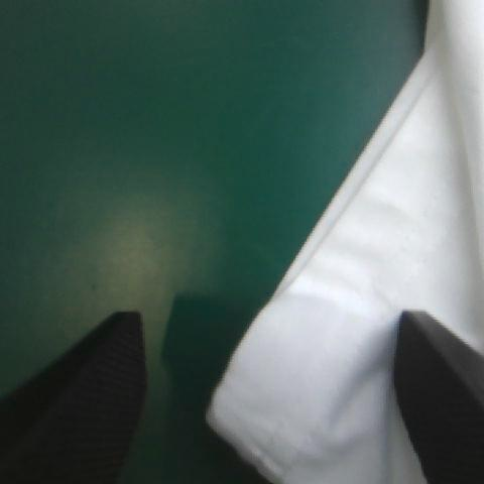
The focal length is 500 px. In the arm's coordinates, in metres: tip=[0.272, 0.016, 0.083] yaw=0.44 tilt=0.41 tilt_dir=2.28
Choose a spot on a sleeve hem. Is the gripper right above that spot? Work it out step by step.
Sleeve hem: at (284, 404)
Going straight down, the gripper lands at: (279, 341)
Gap right in the image ≈ 0.001 m
Gap up in the image ≈ -0.015 m
Image right, in the arm's axes = (cos(yaw), sin(yaw)) = (cos(0.44), sin(0.44)) = (0.905, 0.426)
Image up, in the arm's axes = (-sin(yaw), cos(yaw)) = (-0.426, 0.905)
Move = gap right · image right + gap up · image up = 0.001 · (0.905, 0.426) + (-0.015) · (-0.426, 0.905) = (0.007, -0.013) m
New position = tip + move = (0.272, 0.016) + (0.007, -0.013) = (0.279, 0.003) m
Distance to move = √(0.007² + (-0.013)²) = 0.015 m
Lined up (within 0.02 m)? 0.015 < 0.02, so yes
